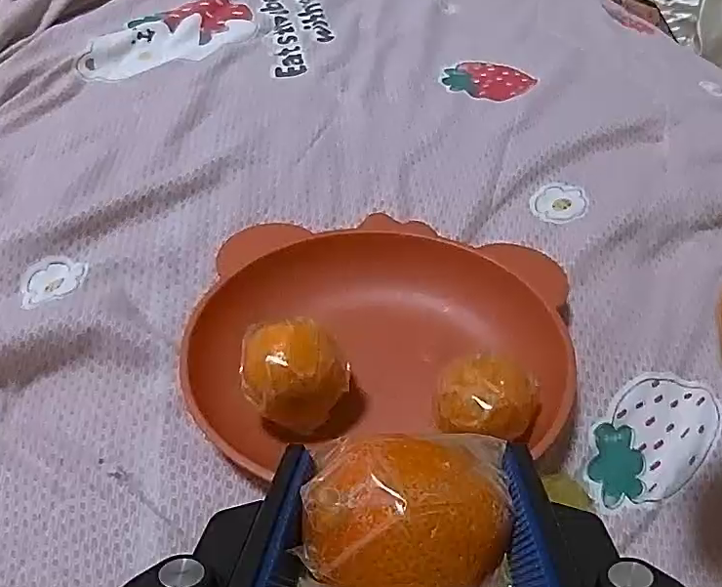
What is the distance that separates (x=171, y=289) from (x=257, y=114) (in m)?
0.148

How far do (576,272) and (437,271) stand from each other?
0.239 feet

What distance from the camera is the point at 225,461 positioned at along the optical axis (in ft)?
0.719

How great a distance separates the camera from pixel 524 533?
90mm

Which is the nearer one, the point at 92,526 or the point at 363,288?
the point at 92,526

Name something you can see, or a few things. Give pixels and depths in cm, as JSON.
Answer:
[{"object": "orange plate", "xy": [394, 301], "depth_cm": 27.3}, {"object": "pink strawberry-print quilt", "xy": [14, 438], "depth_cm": 21.9}]

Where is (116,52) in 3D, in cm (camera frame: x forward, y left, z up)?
(42.5, 19.6, 19.2)

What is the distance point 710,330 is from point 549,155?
14.3cm

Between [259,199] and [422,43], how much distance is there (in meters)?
0.231

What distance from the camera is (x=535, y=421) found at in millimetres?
222

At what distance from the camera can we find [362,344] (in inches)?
10.22

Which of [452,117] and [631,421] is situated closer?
[631,421]

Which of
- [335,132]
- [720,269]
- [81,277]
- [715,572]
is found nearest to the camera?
[715,572]

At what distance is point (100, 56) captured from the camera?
41.6cm

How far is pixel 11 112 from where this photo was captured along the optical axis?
36.7cm

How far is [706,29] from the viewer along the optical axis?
1.137 metres

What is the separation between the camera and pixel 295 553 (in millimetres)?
93

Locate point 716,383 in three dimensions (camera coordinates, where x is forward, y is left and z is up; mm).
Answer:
(250, -170, -42)
